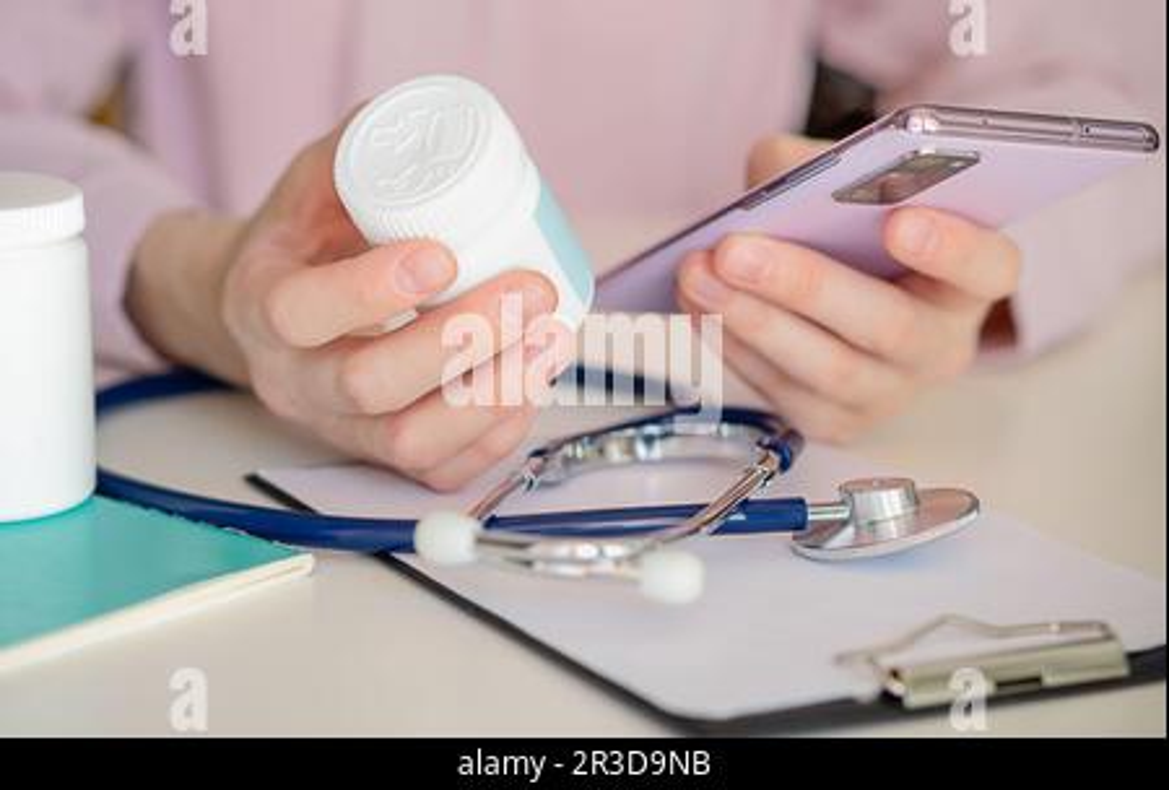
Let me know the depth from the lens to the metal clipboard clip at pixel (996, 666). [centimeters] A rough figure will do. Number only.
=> 59
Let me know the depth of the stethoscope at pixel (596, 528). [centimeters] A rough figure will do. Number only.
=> 65
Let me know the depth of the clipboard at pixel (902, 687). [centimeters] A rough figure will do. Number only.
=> 58
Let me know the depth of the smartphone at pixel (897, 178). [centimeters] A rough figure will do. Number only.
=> 71
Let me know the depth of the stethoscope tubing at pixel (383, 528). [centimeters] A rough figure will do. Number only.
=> 67
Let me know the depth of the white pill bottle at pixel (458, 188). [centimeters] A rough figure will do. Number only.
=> 65
